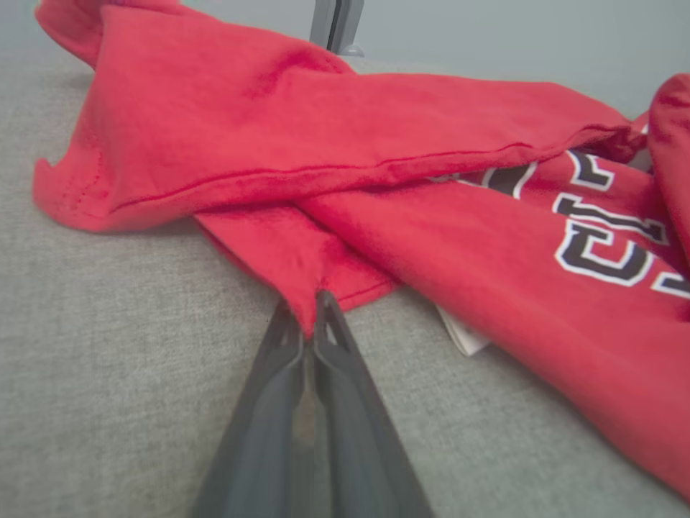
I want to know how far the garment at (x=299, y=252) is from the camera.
The depth is 10.6 centimeters.
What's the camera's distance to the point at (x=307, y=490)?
The depth is 7.7 centimeters.
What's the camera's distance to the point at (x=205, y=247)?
Somewhere near 10.6 centimeters.
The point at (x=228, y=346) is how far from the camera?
9.0 centimeters from the camera.
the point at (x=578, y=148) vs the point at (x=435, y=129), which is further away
The point at (x=578, y=148) is further.
